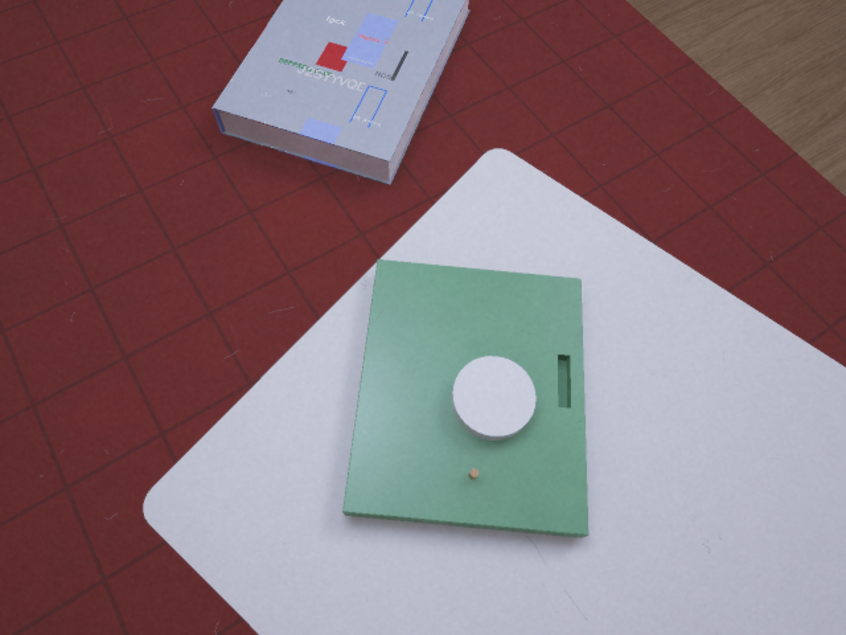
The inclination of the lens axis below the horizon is 65°.
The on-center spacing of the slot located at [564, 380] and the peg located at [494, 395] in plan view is 0.041 metres.
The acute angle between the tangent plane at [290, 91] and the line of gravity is 90°.
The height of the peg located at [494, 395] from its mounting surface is 0.009 metres.
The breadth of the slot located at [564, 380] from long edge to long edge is 0.007 metres.
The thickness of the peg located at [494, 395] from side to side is 0.042 metres.
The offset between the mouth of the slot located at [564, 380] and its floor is 0.008 metres.
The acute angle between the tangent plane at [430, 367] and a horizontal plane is 0°.
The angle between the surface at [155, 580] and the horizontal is 0°.
